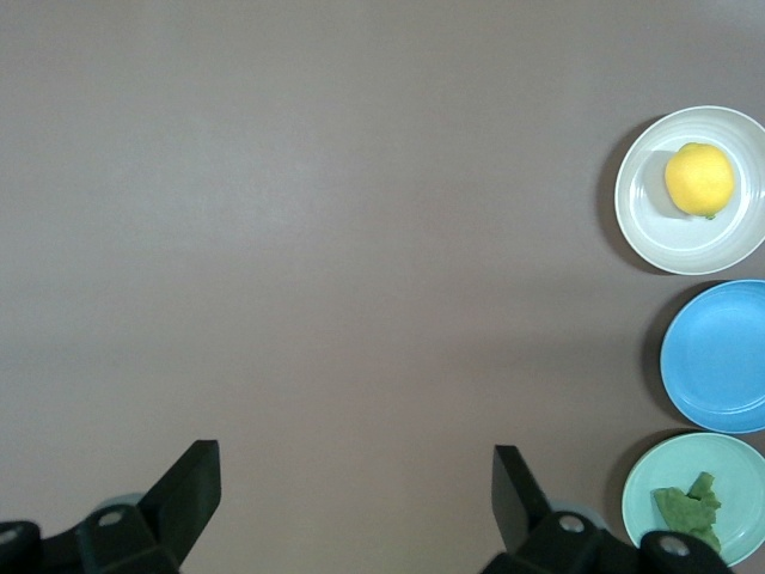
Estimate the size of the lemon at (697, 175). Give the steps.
Actual span ≈ 8.0 cm
Edges: (675, 154), (726, 204)
Apparent span = sqrt((726 - 675)^2 + (204 - 154)^2) = 71 px
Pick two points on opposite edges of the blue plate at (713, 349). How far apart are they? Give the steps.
Actual span ≈ 18.5 cm
Edges: (712, 288), (712, 429)
Apparent span = 429 - 288 = 141 px
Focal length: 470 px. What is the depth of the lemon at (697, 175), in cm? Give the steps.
Distance from the camera = focal length * actual span / apparent span = 470 * 8.0 / 71 = 53.0 cm
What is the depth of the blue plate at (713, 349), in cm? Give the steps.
Distance from the camera = focal length * actual span / apparent span = 470 * 18.5 / 141 = 61.7 cm
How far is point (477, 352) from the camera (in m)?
0.61
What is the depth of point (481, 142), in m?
0.57
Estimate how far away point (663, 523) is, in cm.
62.4
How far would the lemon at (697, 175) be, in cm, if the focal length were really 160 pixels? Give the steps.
Distance from the camera = focal length * actual span / apparent span = 160 * 8.0 / 71 = 18.0 cm
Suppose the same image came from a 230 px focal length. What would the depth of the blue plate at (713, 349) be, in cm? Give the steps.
Distance from the camera = focal length * actual span / apparent span = 230 * 18.5 / 141 = 30.2 cm
